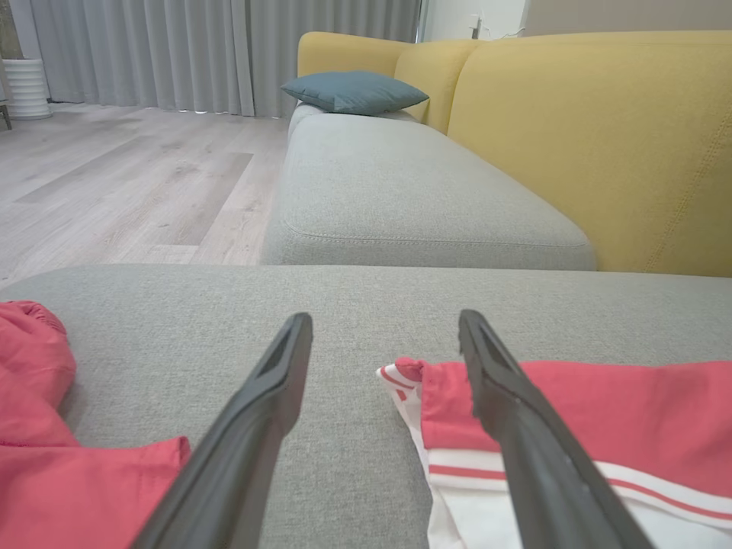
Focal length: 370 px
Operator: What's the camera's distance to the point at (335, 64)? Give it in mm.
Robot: 2515 mm
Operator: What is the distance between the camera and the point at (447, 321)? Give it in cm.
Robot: 30.0 cm
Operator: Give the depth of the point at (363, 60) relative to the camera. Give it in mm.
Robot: 2493 mm
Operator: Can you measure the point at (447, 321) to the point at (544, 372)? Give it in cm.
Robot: 10.3 cm
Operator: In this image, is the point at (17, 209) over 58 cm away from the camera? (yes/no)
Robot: yes
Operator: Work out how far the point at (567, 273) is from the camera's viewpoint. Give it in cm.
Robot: 43.4 cm
